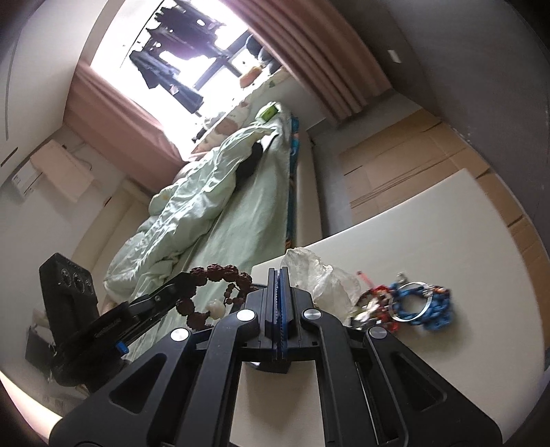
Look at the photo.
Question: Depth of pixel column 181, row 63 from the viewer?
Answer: 69.2 inches

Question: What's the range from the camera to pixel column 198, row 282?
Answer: 7.2 inches

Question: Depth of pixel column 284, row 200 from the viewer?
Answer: 28.0 inches

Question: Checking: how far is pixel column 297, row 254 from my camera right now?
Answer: 6.3 inches

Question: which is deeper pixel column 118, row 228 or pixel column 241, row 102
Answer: pixel column 118, row 228

